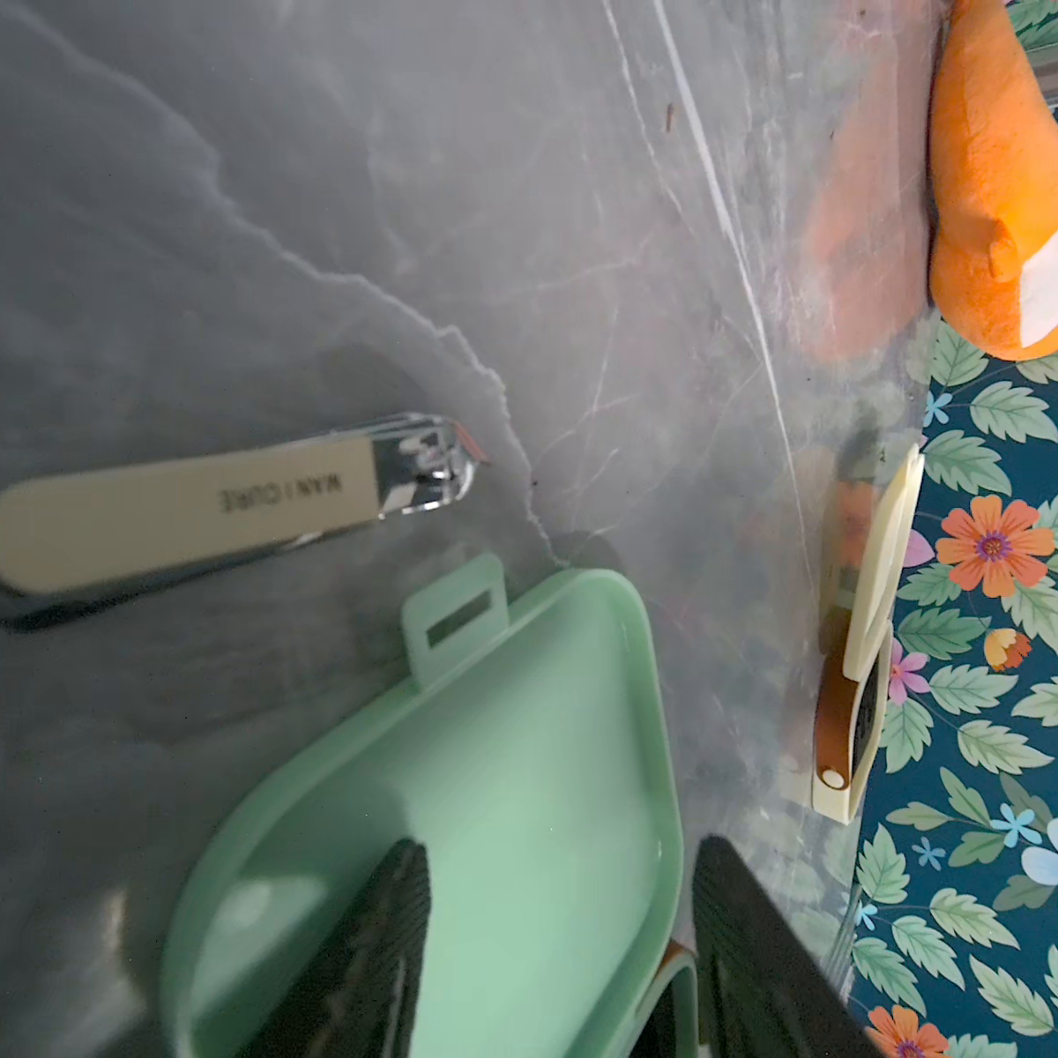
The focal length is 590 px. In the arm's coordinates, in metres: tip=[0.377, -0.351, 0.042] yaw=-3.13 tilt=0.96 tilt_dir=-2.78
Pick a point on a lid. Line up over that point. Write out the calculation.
Lid: at (486, 778)
Going straight down, the gripper lands at: (462, 807)
Error right in the picture ≈ 0.006 m
Error up in the picture ≈ 0.003 m
Picture right, in the arm's axes = (cos(yaw), sin(yaw)) = (cos(-3.13), sin(-3.13)) = (-1.000, -0.012)
Picture up, in the arm's axes = (-sin(yaw), cos(yaw)) = (0.012, -1.000)
Move = error right · picture right + error up · picture up = 0.006 · (-1.000, -0.012) + 0.003 · (0.012, -1.000) = (-0.006, -0.003) m
Goal = tip + move = (0.377, -0.351) + (-0.006, -0.003) = (0.371, -0.354) m
Length of the move = √((-0.006)² + (-0.003)²) = 0.007 m
Lined up to begin with (within 0.02 m)? 0.007 < 0.02, so yes
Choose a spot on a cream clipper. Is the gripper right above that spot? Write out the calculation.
Cream clipper: at (184, 512)
Going straight down, the gripper lands at: (462, 807)
Error right in the picture ≈ -0.040 m
Error up in the picture ≈ 0.057 m
Picture right, in the arm's axes = (cos(yaw), sin(yaw)) = (cos(-3.13), sin(-3.13)) = (-1.000, -0.012)
Picture up, in the arm's axes = (-sin(yaw), cos(yaw)) = (0.012, -1.000)
Move = error right · picture right + error up · picture up = -0.040 · (-1.000, -0.012) + 0.057 · (0.012, -1.000) = (0.041, -0.057) m
Goal = tip + move = (0.377, -0.351) + (0.041, -0.057) = (0.418, -0.408) m
Length of the move = √(0.041² + (-0.057)²) = 0.070 m
Lined up (within 0.02 m)? 0.070 ≥ 0.02, so no
